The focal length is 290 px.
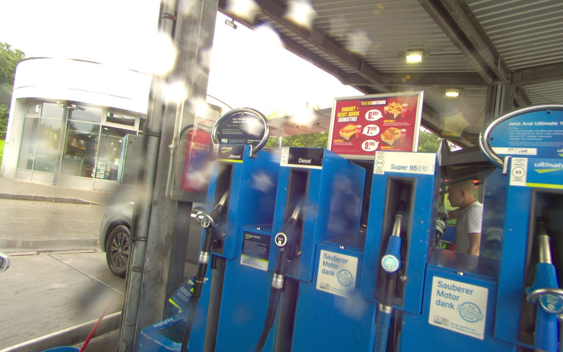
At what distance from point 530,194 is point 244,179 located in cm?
115

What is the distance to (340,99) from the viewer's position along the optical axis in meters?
1.28

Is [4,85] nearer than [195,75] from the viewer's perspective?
No

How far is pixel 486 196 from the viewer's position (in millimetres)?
1259

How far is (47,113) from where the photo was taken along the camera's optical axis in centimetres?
1620

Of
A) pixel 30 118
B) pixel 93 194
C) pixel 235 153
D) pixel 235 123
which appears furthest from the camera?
pixel 30 118

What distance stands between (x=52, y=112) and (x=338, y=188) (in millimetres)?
19627

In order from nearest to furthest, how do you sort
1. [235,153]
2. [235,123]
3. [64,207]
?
[235,123] < [235,153] < [64,207]

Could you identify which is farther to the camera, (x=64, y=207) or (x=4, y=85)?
(x=4, y=85)

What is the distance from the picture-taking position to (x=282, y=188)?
5.34 ft

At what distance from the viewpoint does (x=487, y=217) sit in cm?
118

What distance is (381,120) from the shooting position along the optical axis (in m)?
1.29

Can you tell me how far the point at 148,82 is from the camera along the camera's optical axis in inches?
83.3

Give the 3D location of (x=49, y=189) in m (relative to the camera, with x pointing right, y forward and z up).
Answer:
(-8.92, 11.07, -0.21)

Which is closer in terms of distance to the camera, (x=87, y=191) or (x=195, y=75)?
(x=195, y=75)

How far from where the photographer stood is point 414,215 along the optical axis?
2200 mm

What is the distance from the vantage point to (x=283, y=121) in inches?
555

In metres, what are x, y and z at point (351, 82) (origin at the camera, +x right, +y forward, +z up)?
(0.33, 1.39, 0.47)

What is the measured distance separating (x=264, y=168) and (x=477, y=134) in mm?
15674

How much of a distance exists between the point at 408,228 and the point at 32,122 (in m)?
18.2

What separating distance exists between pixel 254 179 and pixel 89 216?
27.2ft

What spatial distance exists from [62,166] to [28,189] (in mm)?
3229

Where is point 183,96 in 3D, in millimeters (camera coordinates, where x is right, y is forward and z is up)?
(-690, 2016, 584)
